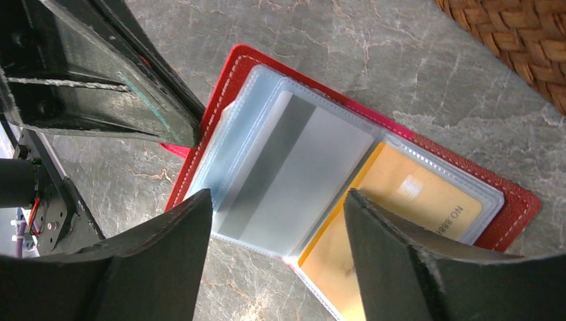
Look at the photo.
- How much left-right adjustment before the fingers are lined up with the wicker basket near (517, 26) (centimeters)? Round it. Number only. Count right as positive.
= 8
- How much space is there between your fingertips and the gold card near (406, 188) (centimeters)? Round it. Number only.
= 6
